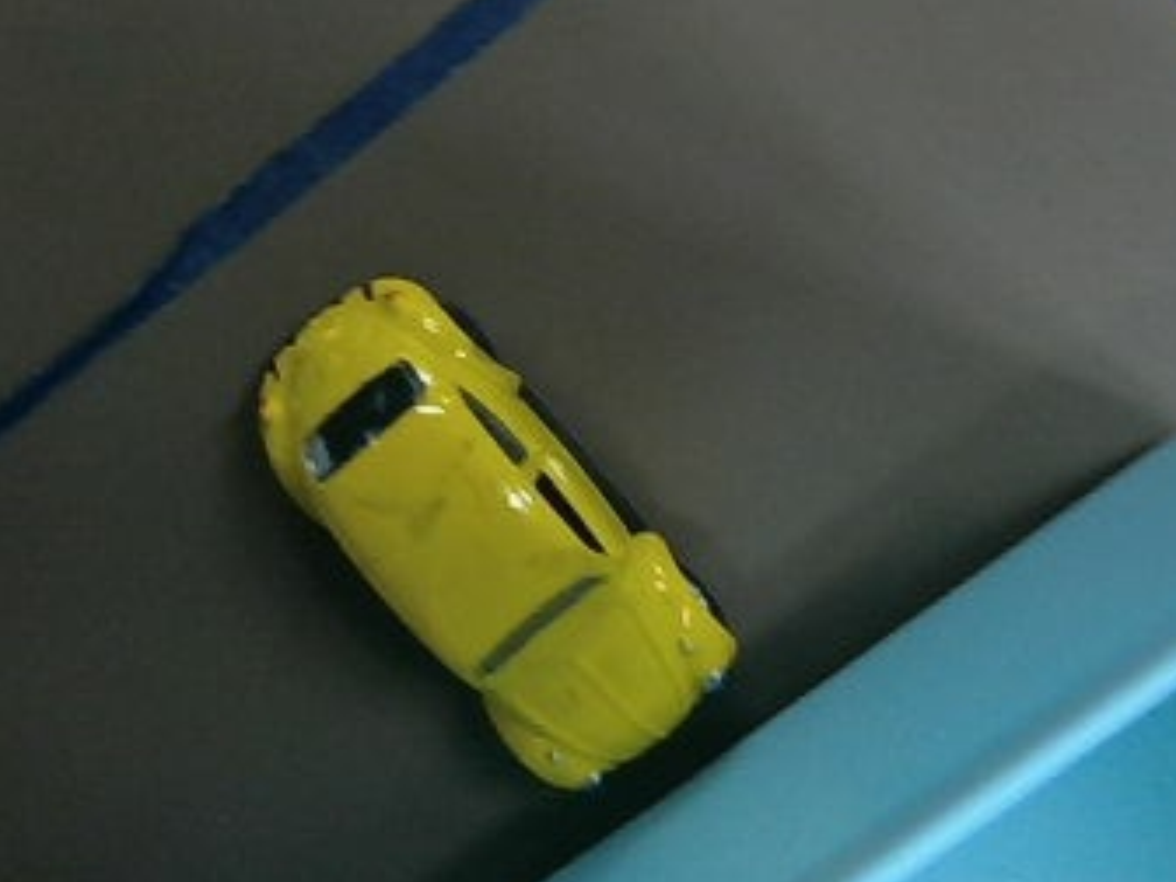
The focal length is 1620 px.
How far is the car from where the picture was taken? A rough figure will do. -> About 29 cm
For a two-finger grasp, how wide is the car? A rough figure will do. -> About 5 cm
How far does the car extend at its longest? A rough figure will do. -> About 11 cm
